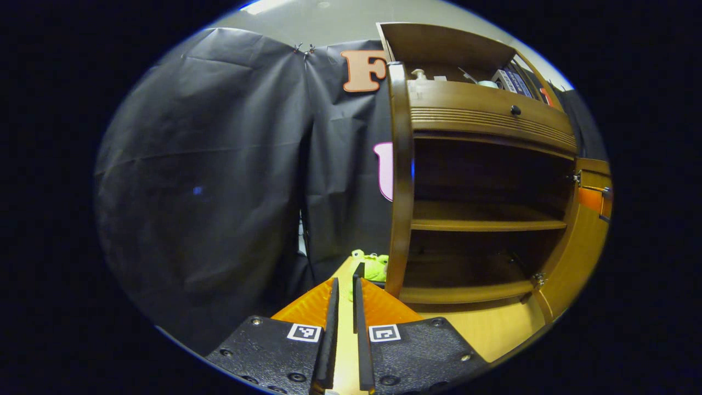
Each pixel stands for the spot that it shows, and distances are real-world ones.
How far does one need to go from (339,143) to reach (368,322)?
618 millimetres

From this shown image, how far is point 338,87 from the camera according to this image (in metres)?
0.594

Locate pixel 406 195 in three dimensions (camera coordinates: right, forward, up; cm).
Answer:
(8.3, 25.2, 0.9)

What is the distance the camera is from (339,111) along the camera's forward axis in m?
0.594

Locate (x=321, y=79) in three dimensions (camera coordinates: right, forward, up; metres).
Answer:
(-0.125, 0.578, 0.589)

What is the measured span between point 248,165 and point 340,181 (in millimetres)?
321

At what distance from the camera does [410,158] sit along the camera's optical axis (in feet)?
0.774

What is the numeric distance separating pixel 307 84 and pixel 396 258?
2.560 feet

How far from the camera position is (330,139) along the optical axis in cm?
60.9

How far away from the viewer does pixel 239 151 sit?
1.384ft

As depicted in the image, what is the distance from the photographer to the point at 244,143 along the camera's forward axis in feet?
1.420

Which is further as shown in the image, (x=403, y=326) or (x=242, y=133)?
(x=242, y=133)

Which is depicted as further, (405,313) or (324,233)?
(324,233)

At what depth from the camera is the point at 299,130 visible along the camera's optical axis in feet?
1.877

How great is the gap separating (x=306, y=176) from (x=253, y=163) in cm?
21.2

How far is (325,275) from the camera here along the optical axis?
0.689 metres

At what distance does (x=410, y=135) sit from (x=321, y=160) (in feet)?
1.445

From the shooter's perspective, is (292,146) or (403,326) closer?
(403,326)

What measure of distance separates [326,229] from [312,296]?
560 mm

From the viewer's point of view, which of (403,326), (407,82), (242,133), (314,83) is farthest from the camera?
(314,83)

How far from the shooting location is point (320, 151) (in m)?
0.616

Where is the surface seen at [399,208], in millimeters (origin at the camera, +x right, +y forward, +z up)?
(75, 261, -14)

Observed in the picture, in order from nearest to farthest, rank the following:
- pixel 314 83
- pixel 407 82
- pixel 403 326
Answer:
pixel 403 326
pixel 407 82
pixel 314 83
